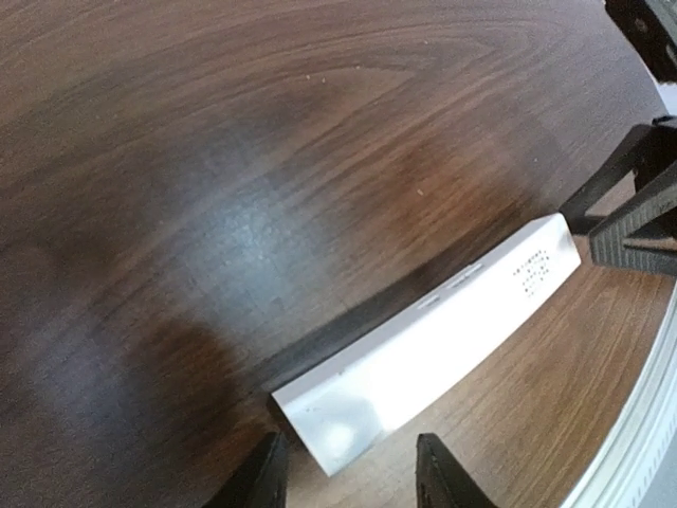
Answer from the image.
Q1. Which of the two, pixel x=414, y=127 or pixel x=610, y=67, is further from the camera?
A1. pixel x=610, y=67

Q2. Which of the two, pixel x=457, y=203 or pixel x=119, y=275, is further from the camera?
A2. pixel x=457, y=203

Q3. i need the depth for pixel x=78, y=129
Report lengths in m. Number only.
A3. 0.105

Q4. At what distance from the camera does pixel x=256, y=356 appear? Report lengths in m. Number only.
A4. 0.120

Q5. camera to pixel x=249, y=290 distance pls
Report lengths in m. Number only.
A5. 0.122

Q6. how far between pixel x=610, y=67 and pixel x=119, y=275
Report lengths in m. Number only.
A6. 0.459

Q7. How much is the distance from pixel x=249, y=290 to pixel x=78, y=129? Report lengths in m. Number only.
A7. 0.096

